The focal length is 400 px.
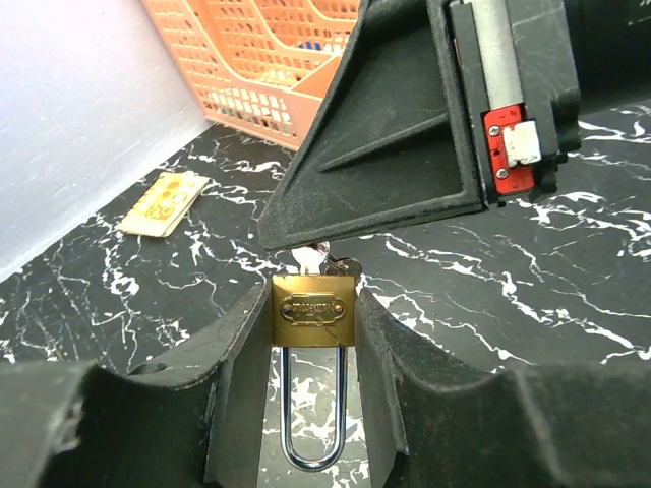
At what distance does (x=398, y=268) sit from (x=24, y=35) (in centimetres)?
48.9

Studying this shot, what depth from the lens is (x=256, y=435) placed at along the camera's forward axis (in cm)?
11.1

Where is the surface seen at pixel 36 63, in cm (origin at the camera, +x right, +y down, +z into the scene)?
(-33.2, -21.6, 46.4)

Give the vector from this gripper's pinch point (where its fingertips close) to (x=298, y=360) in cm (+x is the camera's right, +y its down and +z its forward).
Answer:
(-1.4, 7.1, 16.5)

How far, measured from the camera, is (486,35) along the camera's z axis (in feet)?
0.301

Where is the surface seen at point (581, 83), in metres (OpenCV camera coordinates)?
(0.066, -0.041, 0.099)

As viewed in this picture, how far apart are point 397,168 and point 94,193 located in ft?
1.825

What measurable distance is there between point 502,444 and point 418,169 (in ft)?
0.301

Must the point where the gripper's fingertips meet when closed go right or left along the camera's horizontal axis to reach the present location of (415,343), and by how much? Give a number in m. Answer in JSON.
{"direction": "right", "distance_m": 0.024}

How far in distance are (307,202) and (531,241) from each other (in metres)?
0.261

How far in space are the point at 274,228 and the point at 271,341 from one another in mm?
40

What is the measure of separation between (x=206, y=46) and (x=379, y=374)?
20.18 inches

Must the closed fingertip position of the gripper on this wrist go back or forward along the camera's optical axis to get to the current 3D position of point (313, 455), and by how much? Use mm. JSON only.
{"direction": "forward", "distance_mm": 115}

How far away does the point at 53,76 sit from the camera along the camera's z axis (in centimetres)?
48.0

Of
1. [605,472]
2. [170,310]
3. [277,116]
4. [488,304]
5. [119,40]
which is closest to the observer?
[605,472]

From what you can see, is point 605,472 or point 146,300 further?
point 146,300

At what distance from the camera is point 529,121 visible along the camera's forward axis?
86 millimetres

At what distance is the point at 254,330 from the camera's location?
0.106m

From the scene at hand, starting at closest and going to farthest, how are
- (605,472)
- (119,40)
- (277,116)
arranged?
(605,472)
(277,116)
(119,40)

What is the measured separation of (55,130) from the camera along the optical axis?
1.648 feet

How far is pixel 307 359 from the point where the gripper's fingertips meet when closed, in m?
0.178

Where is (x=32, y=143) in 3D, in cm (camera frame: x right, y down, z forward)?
(-35.6, -12.8, 49.0)

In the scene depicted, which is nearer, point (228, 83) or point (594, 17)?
point (594, 17)

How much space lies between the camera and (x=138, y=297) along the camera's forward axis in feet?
1.357

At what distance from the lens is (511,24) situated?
0.284 feet

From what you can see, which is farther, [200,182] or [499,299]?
[200,182]

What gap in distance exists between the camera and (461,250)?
1.116 ft
